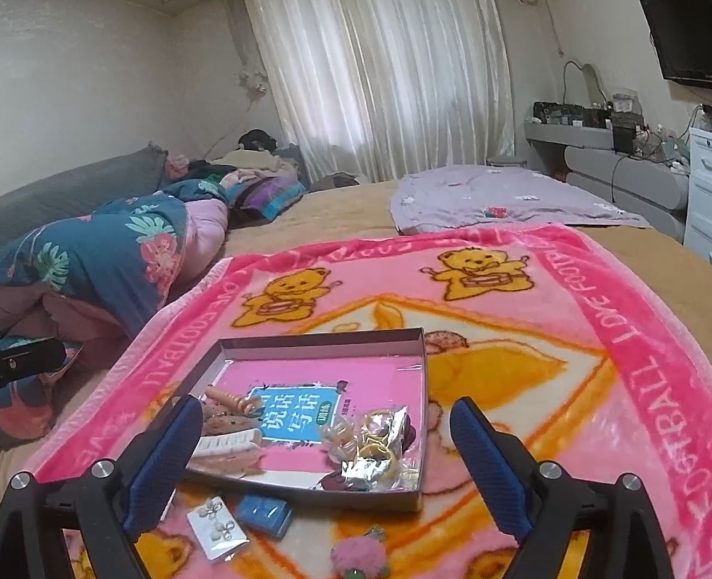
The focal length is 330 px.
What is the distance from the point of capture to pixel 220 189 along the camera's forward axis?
4.050 feet

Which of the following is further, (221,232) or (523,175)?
(523,175)

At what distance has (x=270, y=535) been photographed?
0.217 meters

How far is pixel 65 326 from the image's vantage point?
1.676 ft

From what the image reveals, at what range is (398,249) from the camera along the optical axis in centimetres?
74.0

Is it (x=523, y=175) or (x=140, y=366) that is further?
(x=523, y=175)

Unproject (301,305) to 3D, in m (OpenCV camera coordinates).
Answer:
(-0.100, 0.028, 0.601)

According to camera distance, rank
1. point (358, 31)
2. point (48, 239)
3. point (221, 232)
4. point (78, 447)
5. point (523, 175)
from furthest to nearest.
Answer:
point (358, 31)
point (523, 175)
point (221, 232)
point (48, 239)
point (78, 447)

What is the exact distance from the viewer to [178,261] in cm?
67.4

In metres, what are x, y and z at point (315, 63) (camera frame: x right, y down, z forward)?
(-0.292, -1.916, 2.305)

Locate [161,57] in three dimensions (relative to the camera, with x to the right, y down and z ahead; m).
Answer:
(-1.637, -2.114, 2.008)

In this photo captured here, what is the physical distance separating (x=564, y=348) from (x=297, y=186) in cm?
157.6

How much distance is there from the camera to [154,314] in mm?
602

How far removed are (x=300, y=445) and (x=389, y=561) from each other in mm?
158

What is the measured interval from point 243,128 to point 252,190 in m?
1.618

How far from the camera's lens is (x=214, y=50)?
2.247 m

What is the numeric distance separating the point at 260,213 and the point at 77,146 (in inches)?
52.66

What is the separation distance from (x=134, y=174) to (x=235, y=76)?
1.445m

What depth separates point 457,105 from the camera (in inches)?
93.74

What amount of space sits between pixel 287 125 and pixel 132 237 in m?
2.376

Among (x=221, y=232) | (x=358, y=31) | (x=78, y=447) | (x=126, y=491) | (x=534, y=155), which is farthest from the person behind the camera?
(x=534, y=155)

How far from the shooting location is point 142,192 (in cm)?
162.1

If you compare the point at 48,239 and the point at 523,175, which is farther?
the point at 523,175
